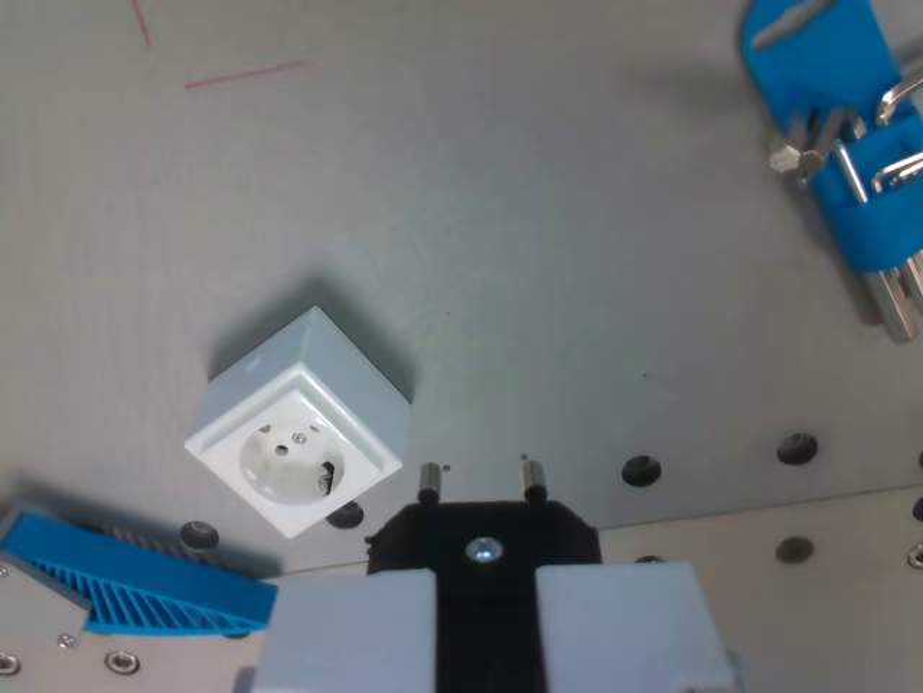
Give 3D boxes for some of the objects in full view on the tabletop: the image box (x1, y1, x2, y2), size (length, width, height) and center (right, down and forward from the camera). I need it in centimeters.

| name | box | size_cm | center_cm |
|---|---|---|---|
| white power socket | [186, 308, 411, 539] | [6.2, 6.1, 5.0] | [-6.3, 2.8, 35.7] |

